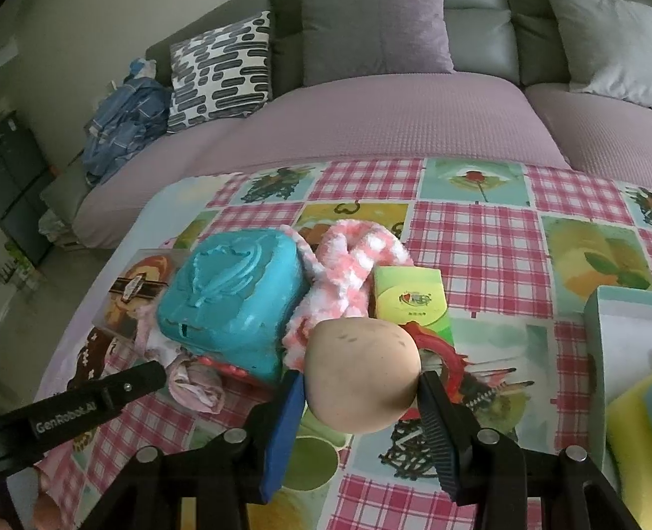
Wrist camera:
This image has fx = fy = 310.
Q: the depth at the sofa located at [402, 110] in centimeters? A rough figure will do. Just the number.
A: 49
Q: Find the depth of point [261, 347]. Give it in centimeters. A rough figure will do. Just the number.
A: 15
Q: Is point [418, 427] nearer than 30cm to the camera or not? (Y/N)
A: Y
